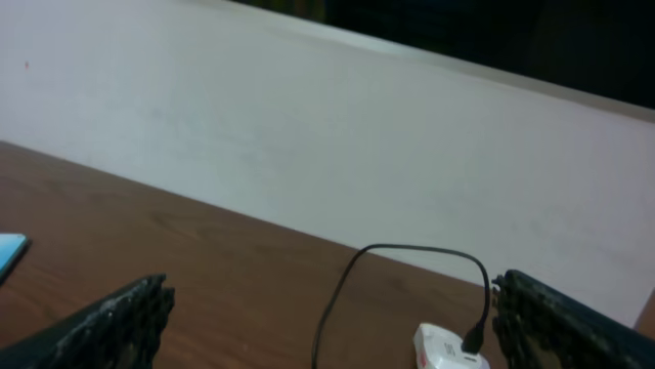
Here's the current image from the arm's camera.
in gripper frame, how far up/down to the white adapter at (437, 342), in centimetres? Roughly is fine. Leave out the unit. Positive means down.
24
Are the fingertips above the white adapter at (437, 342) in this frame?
yes
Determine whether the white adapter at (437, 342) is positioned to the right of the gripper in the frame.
yes
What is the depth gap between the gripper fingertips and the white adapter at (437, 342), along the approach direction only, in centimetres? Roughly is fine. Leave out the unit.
18
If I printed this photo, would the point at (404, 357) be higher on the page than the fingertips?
no
